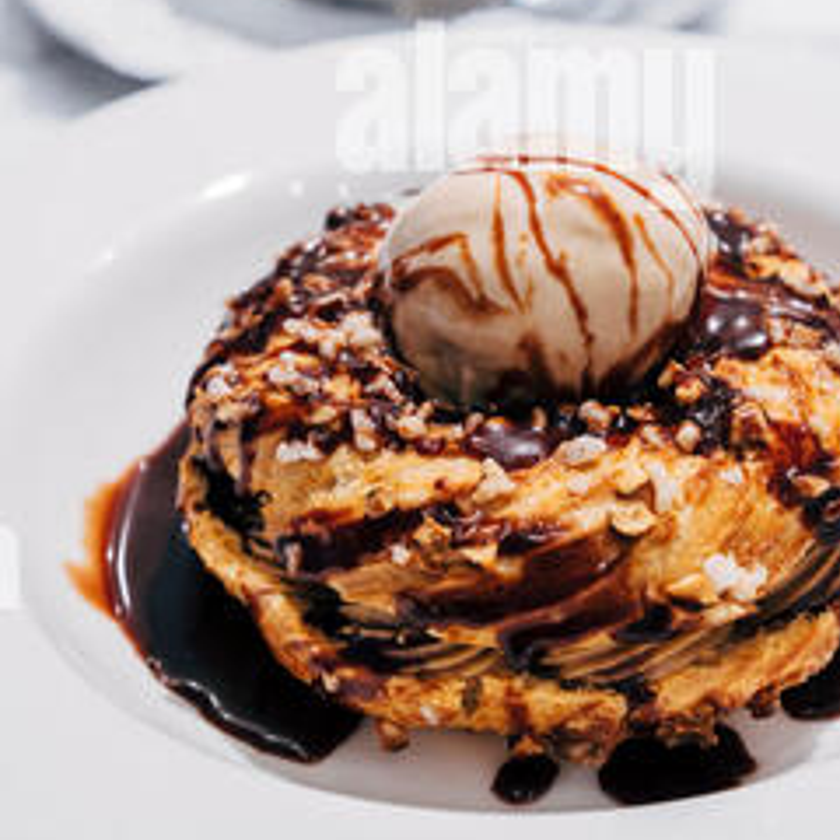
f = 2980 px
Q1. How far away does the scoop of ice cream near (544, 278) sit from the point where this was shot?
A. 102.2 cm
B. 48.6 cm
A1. B. 48.6 cm

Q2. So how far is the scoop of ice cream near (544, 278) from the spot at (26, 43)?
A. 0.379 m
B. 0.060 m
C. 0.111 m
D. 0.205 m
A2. D. 0.205 m

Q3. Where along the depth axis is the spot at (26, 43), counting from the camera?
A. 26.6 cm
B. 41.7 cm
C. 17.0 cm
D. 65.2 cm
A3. D. 65.2 cm

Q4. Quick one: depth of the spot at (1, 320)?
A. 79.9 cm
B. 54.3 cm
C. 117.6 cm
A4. B. 54.3 cm

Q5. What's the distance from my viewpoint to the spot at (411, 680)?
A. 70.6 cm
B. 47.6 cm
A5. B. 47.6 cm

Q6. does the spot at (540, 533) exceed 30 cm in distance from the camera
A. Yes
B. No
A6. A. Yes

